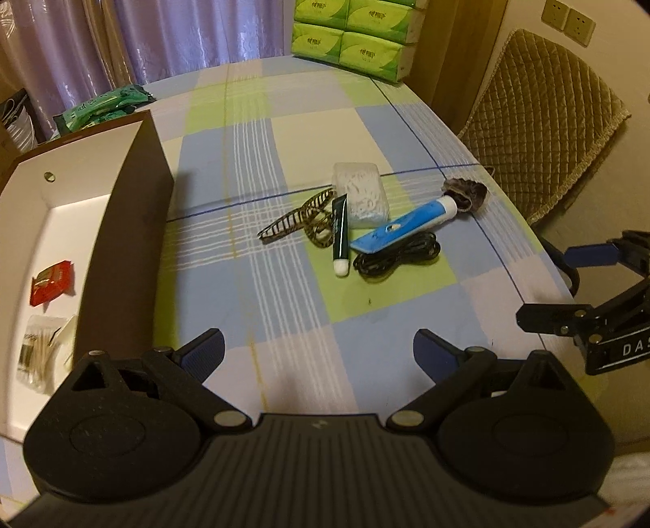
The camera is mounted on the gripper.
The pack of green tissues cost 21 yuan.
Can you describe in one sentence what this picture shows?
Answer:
A robot gripper faces a table with a checked cloth, holding a few small items such as tubes, a coiled black cable and a hair accessory, with an open box on the left and green packs stacked at the back.
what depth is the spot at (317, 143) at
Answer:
about 414 mm
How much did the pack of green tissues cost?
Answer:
21 yuan
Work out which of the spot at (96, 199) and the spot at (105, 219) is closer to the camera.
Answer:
the spot at (105, 219)
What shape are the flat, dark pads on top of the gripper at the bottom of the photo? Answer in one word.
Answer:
Round
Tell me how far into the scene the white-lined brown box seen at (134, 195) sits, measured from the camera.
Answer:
about 242 mm
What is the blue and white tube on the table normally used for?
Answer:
Holding and squeezing out paste or cream
